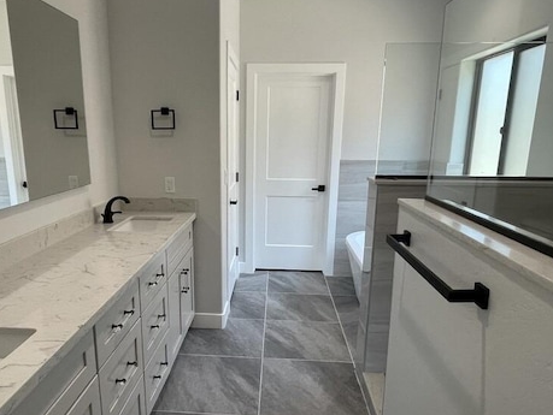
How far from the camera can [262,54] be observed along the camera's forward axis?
4.11m

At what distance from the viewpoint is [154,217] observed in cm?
279

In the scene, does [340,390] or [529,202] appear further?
[340,390]

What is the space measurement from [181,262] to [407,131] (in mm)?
2379

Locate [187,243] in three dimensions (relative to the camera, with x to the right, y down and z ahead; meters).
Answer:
(-0.63, 0.26, 2.81)

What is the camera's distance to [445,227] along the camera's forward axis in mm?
1200

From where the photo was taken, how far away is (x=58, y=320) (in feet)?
3.86

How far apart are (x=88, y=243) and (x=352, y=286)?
279cm

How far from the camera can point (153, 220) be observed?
275 cm

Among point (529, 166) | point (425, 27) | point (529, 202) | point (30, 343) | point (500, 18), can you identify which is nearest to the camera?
point (30, 343)

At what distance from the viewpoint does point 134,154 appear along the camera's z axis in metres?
2.90

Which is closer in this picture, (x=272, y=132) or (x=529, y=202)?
(x=529, y=202)

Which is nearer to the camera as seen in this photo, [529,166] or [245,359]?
[529,166]

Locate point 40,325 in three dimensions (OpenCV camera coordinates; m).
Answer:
(-0.71, 0.35, 1.14)

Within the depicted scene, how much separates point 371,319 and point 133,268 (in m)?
1.47

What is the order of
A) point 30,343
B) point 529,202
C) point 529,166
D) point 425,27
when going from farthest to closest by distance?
point 425,27 → point 529,166 → point 529,202 → point 30,343

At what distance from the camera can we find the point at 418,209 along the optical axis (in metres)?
1.43

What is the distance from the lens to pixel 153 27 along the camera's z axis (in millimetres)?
2779

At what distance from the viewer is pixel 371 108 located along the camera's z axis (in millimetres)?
4224

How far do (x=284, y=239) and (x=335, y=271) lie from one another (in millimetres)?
645

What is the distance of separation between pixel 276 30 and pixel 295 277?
2.50 meters

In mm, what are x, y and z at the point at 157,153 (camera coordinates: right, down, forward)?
(-866, -389, 2901)

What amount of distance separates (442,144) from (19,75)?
208 centimetres
